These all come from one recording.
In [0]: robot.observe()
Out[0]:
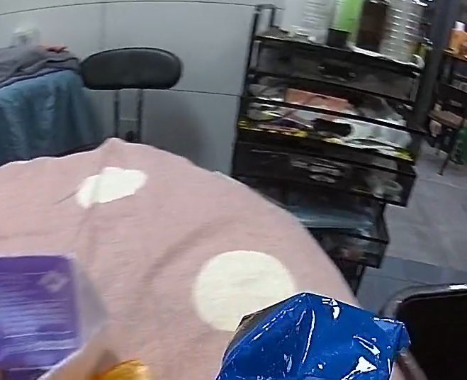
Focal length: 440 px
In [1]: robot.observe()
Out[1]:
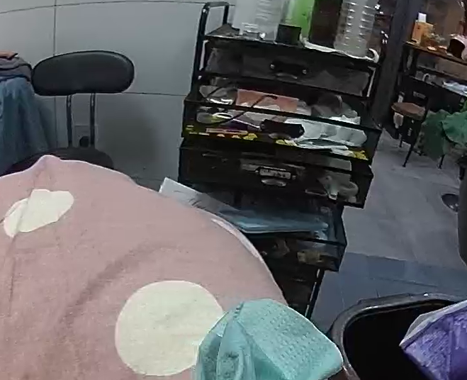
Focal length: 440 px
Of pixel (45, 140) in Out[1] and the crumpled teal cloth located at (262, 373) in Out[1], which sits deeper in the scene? Pixel (45, 140) in Out[1] is further away.
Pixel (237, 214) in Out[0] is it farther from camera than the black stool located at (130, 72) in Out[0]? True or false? False
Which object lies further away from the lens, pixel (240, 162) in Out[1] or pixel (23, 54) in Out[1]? pixel (23, 54) in Out[1]
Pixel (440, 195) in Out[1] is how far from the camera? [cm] It's roughly 283 centimetres from the lens.
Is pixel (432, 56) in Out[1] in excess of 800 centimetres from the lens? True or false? False
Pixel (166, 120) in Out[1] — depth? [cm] That's 137 centimetres.
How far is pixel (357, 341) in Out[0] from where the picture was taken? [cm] Estimated at 11 centimetres.
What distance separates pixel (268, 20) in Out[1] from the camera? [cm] Looks like 90 centimetres.
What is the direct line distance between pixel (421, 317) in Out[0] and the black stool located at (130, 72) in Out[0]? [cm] Roughly 111 centimetres.
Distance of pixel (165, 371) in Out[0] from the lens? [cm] I'd say 24 centimetres.
